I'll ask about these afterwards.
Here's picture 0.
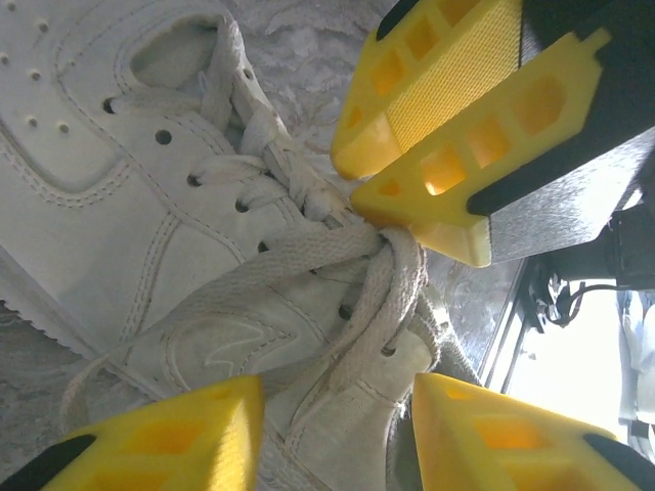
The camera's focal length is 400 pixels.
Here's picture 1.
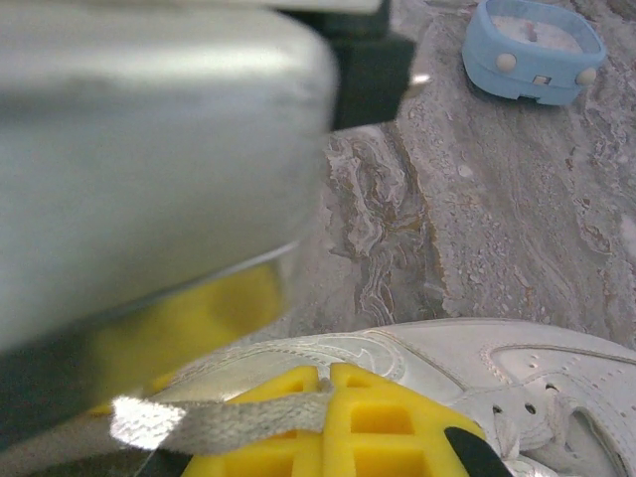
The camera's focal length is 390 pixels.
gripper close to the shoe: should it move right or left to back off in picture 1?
left
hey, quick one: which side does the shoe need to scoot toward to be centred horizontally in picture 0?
right
